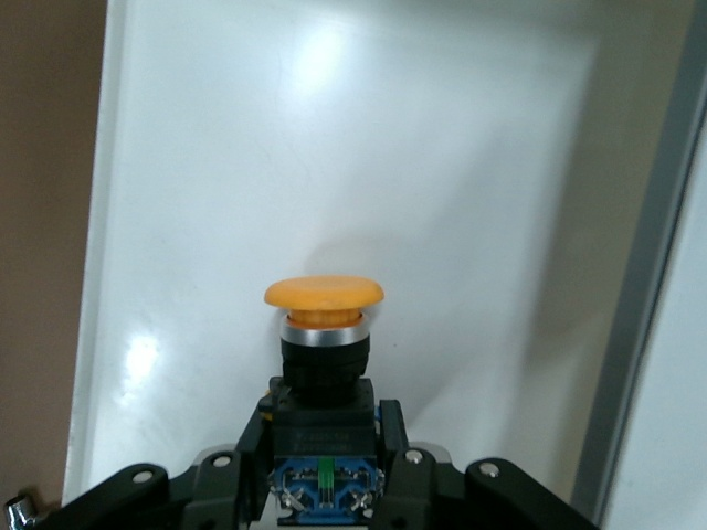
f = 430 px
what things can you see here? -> there's a round orange-yellow knob with a silver ring and black base, a black gripper with some blue parts, and a shiny white surface with raised edges.
Can you measure the point at (x=242, y=82) to the point at (x=572, y=52) (cm)? -> 14.3
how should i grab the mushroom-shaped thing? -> grip it by its sides, below the top
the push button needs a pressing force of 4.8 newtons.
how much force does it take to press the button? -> it takes 4.8 newtons to press it.
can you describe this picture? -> a black robot gripper is at a mushroom-shaped push button, with a glossy white tray-like surface behind it.
Measure the straight-line distance from the point at (x=197, y=76) to the orange-yellow cap at (x=325, y=293). (in cm) -> 11.8
